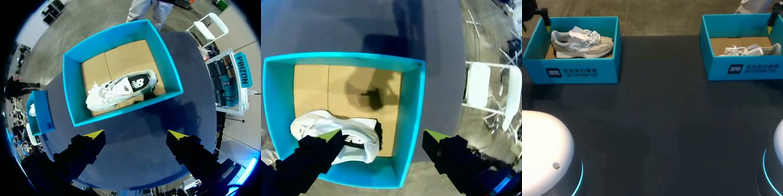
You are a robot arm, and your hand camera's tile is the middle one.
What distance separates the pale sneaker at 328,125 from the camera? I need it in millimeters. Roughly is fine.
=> 242 millimetres
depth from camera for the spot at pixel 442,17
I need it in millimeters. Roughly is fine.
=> 292 millimetres
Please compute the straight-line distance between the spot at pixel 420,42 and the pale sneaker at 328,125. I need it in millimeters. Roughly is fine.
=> 343 millimetres
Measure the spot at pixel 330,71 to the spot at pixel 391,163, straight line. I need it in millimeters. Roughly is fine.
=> 333 millimetres
